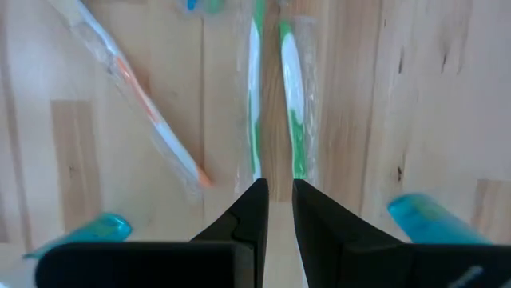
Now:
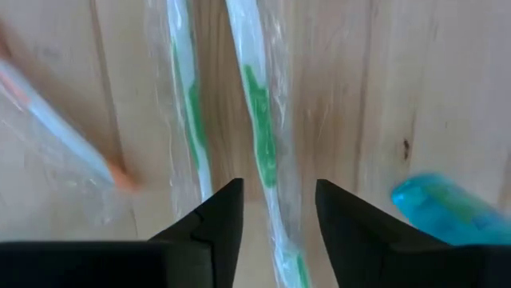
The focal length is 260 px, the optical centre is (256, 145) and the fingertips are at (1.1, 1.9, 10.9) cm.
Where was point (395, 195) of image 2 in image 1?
[390, 207]
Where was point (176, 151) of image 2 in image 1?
[242, 160]
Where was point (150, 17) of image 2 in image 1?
[236, 78]
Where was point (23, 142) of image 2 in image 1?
[154, 146]
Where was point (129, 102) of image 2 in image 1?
[216, 128]
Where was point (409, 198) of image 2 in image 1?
[400, 209]
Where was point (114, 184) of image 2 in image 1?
[198, 180]
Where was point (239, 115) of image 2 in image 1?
[284, 141]
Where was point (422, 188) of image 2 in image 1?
[410, 202]
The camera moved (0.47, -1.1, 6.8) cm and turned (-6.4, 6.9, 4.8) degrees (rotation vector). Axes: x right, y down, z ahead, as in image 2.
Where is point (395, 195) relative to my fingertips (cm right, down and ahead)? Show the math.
Match in image 1: (390, 207)
Lens distortion: small
With the camera's turn undone = (390, 207) rotated by (6.4, -6.9, -4.8) degrees = (354, 165)
Parallax in x = 354 - 395 = -41 px
Pixels from centre = 354 - 256 = 98 px
Depth = (focal length * move right - pixels from centre * move ahead) / parallax = (260 * 0.47 - 98 * 6.8) / (-41) = (122.2 - 666.4) / (-41) = -544.2 / (-41) = 13.3 cm
Right of the camera = (x - centre x) * depth / focal length = (395 - 256) * 13.3 / 260 = 7.1 cm
Down from the camera = (y - centre y) * depth / focal length = (195 - 145) * 13.3 / 260 = 2.6 cm
From the fingertips = (right, down, depth) - fingertips = (7.1, 2.6, 13.3) - (1.1, 1.9, 10.9) = (6.0, 0.7, 2.4) cm
Between the fingers? no
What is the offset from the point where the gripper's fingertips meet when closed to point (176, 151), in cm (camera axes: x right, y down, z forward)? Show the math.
Match in image 1: (242, 160)
Lens distortion: small
With the camera's turn undone = (242, 160) rotated by (6.4, -6.9, -4.8) degrees = (210, 133)
Parallax in x = 210 - 176 = 34 px
Pixels from centre = 210 - 256 = -46 px
Depth = (focal length * move right - pixels from centre * move ahead) / parallax = (260 * 0.47 - (-46) * 6.8) / 34 = (122.2 - (-312.8)) / 34 = 435 / 34 = 12.8 cm
Right of the camera = (x - centre x) * depth / focal length = (176 - 256) * 12.8 / 260 = -3.9 cm
Down from the camera = (y - centre y) * depth / focal length = (151 - 145) * 12.8 / 260 = 0.3 cm
From the fingertips = (right, down, depth) - fingertips = (-3.9, 0.3, 12.8) - (1.1, 1.9, 10.9) = (-5.0, -1.6, 1.9) cm
Between the fingers? no
